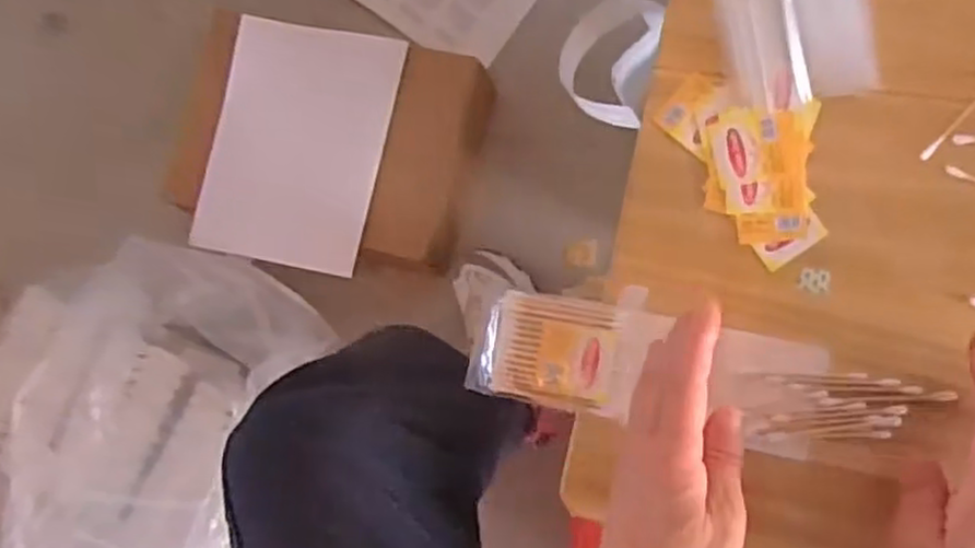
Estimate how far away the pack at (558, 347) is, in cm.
46.2
